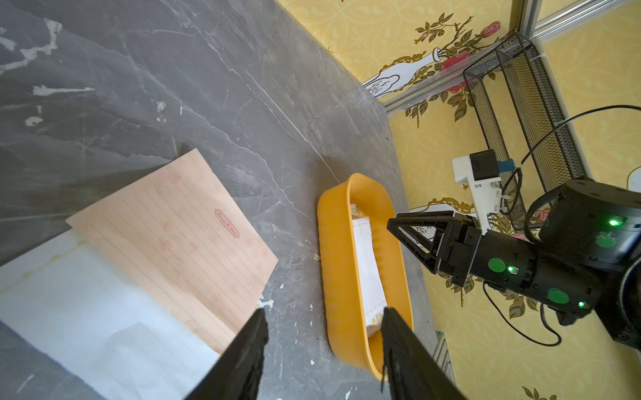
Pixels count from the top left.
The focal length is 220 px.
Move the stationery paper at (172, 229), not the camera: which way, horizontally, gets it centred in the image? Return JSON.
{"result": "right"}
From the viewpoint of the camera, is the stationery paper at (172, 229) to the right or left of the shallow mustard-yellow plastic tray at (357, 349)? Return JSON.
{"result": "left"}
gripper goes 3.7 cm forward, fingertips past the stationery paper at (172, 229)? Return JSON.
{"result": false}
